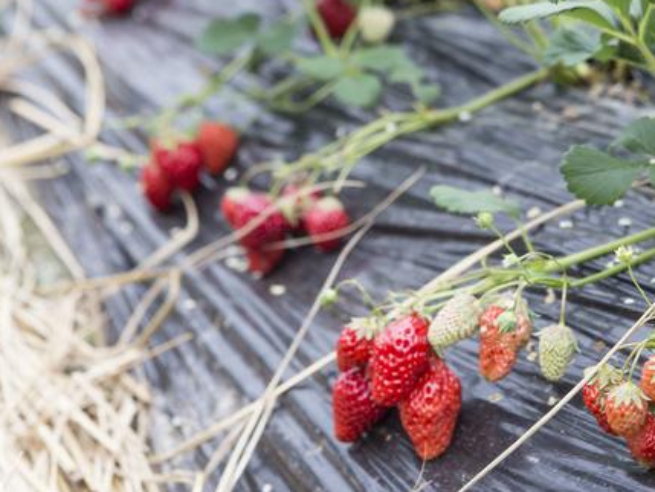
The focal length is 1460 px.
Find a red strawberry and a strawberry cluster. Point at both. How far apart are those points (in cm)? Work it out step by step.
Red strawberry: pixel (432, 410), depth ≈ 66.4 cm
Strawberry cluster: pixel (651, 399), depth ≈ 60.4 cm
Gap across the image ≈ 9.3 cm
Depth gap = 66.4 - 60.4 = 6.0 cm
Total distance = sqrt(gap across the image^2 + depth gap^2) = sqrt(9.3^2 + 6.0^2) = 11.1 cm
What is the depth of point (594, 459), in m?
0.642
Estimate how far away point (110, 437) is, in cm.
80.5
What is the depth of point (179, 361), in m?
0.854
